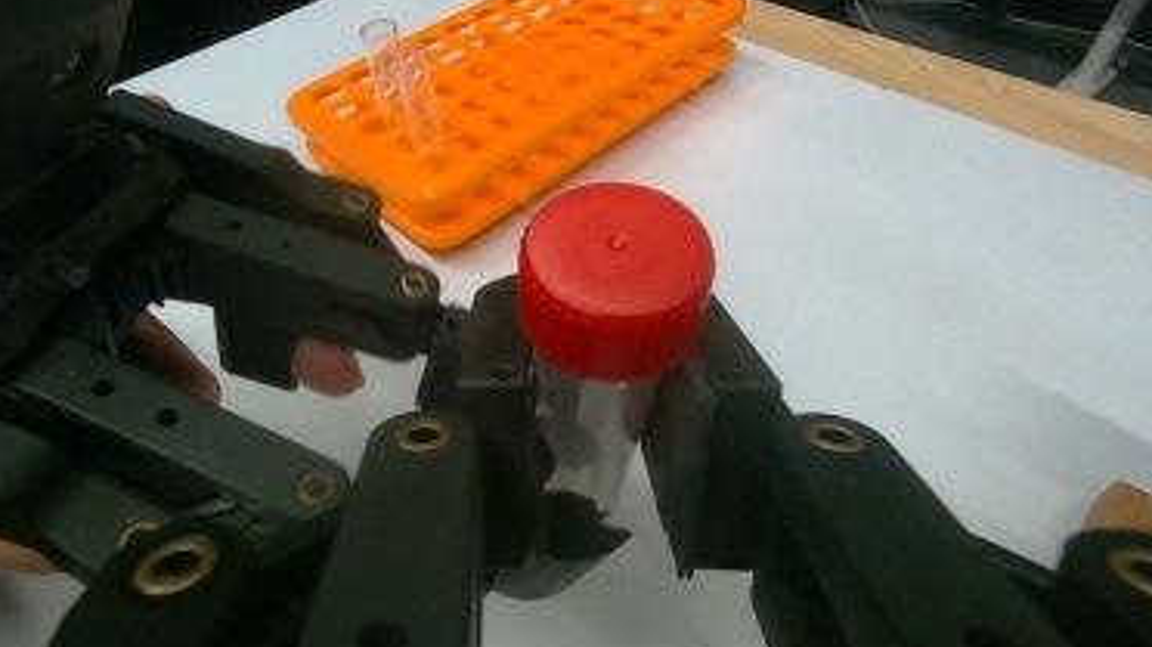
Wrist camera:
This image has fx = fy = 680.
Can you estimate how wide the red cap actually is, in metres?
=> about 0.020 m
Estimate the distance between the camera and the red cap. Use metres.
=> about 0.073 m
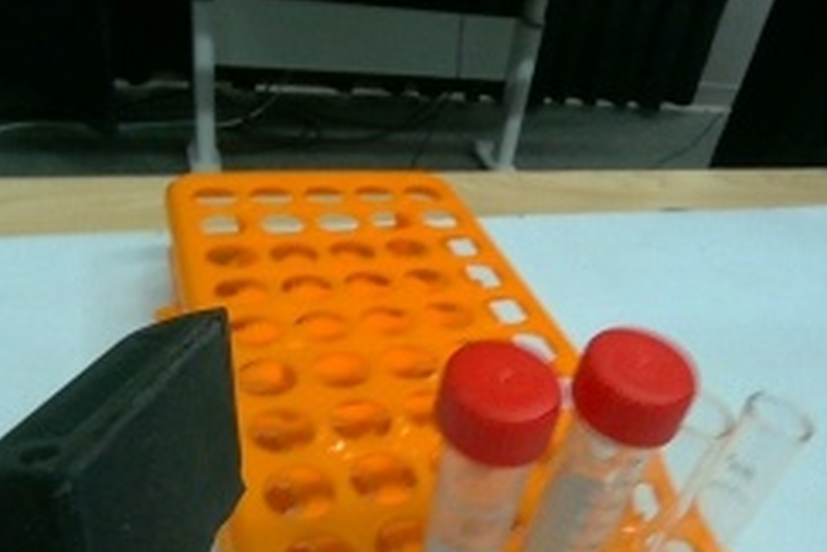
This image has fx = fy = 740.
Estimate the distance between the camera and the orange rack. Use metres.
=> about 0.278 m
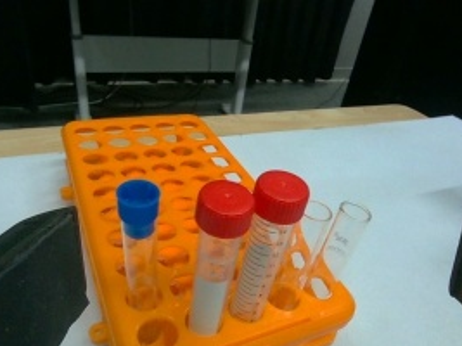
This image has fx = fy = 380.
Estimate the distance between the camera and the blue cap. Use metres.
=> about 0.142 m
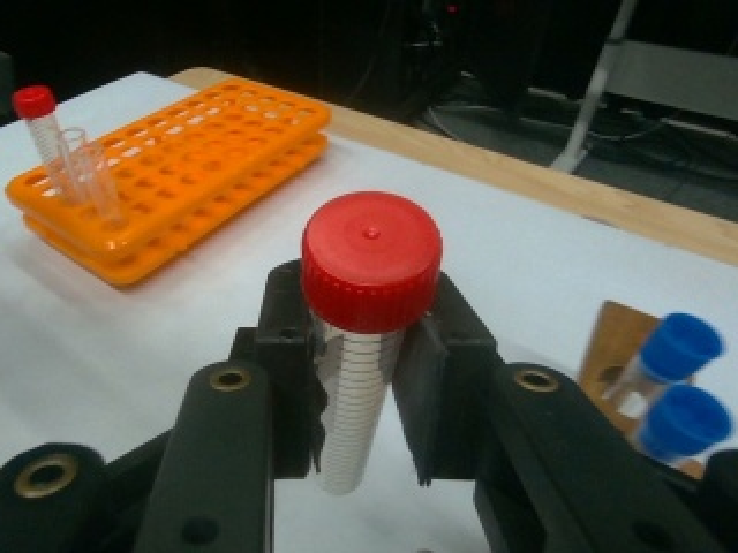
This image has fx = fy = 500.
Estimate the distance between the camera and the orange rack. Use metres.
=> about 0.383 m
